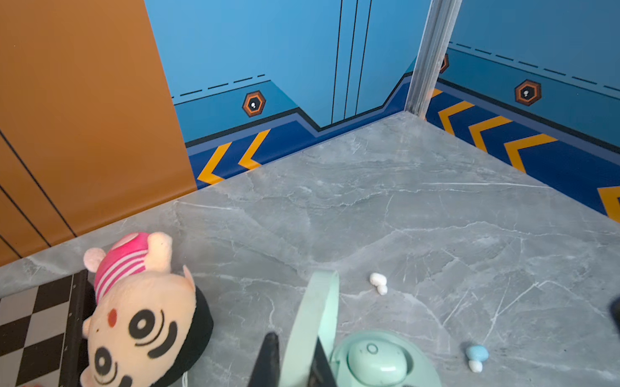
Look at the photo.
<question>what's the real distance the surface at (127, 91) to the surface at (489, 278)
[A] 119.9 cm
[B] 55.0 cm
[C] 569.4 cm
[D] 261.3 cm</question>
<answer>B</answer>
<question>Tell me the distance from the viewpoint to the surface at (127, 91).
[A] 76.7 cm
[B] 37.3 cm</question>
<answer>B</answer>
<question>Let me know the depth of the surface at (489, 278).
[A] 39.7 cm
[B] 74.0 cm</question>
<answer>A</answer>
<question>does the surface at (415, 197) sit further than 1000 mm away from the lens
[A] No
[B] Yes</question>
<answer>A</answer>
